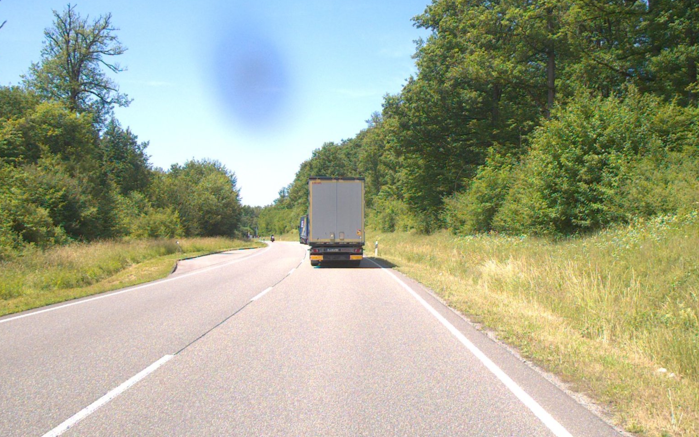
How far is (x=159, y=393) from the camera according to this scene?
7.14 m

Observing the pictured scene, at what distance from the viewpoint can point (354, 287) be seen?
21.1 metres

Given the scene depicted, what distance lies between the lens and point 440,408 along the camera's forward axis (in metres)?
6.38

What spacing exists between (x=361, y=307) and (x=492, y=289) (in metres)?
6.56

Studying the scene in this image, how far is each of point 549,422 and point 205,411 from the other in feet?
9.54

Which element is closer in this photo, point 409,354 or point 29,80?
point 409,354

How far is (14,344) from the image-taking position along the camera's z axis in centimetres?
1039

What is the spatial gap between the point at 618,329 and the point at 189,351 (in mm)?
6515

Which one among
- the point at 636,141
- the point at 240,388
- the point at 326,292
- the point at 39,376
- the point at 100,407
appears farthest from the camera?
the point at 636,141

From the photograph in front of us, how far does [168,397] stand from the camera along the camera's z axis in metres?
7.03

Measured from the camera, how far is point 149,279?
81.0ft

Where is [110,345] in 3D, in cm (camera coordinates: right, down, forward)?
(-326, 166, 1018)

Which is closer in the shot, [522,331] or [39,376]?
[39,376]

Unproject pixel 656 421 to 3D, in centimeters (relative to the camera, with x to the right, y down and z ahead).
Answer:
(246, 155, 574)

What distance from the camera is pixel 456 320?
42.8 feet

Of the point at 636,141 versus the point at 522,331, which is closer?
the point at 522,331

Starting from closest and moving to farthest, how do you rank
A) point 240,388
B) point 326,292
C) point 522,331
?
1. point 240,388
2. point 522,331
3. point 326,292

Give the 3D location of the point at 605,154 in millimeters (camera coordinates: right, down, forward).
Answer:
(9429, -2227, 26548)

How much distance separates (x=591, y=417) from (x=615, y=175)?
75.6 ft

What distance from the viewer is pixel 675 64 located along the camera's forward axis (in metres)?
35.8

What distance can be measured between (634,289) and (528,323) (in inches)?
158

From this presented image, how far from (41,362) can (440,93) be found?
59932 millimetres

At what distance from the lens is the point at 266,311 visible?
14804mm
